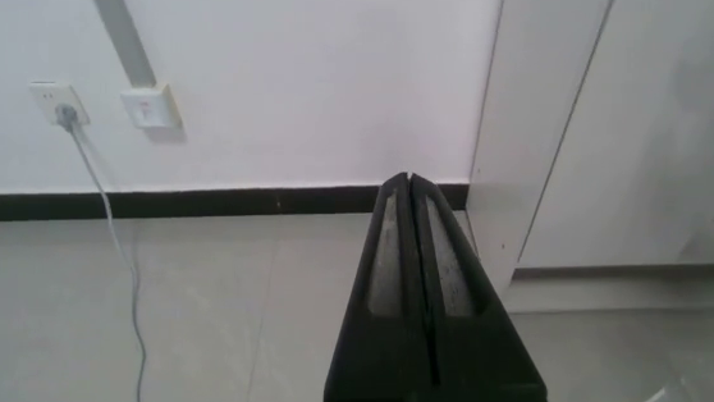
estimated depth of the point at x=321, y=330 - 59.0 cm
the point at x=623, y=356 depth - 55.8 cm
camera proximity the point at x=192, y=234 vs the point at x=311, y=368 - The point at x=311, y=368
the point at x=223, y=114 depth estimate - 61.0 cm
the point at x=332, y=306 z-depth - 61.4 cm
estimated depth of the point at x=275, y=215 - 72.2 cm
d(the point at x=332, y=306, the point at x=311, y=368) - 9.3 cm
